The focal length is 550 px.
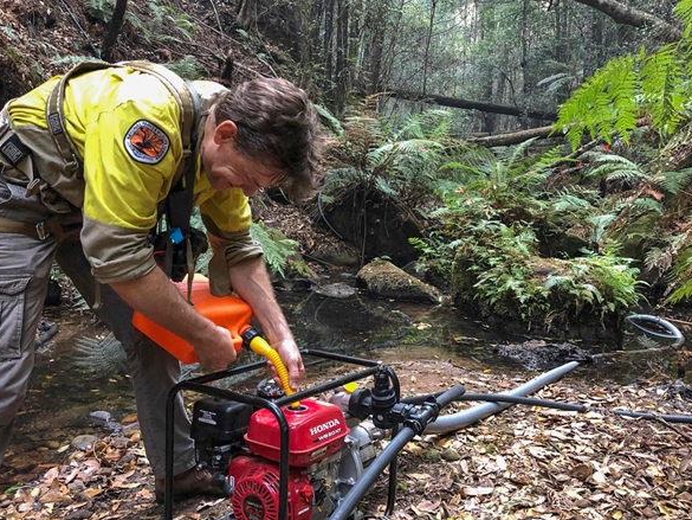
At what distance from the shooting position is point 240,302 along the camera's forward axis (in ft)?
6.93

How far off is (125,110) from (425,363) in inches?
127

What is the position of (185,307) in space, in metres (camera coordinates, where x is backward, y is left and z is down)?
(-1.76, 0.52, 0.15)

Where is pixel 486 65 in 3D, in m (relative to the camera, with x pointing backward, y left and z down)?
(-19.41, -5.01, -6.89)

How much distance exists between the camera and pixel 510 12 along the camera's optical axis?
1819 cm

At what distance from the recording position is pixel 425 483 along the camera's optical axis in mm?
2392

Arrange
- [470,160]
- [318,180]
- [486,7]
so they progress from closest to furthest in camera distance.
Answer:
[318,180] → [470,160] → [486,7]

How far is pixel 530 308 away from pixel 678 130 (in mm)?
5046

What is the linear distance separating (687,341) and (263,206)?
18.8 feet

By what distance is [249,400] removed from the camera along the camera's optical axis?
170cm

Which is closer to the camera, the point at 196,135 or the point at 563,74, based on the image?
the point at 196,135

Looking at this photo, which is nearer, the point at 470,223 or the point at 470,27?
the point at 470,223

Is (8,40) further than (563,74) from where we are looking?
No

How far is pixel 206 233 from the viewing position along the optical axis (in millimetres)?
2363

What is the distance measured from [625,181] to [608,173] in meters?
0.64

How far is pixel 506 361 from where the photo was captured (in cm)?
465

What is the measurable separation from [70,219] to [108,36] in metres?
5.72

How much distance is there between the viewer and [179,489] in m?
2.39

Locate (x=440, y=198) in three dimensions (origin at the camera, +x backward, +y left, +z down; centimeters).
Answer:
(-895, -156, -101)

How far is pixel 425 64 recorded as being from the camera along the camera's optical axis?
1368 cm

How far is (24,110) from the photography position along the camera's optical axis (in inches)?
75.8

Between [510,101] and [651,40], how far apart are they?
22.8ft

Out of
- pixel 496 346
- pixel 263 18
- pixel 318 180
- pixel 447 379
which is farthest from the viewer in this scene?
pixel 263 18
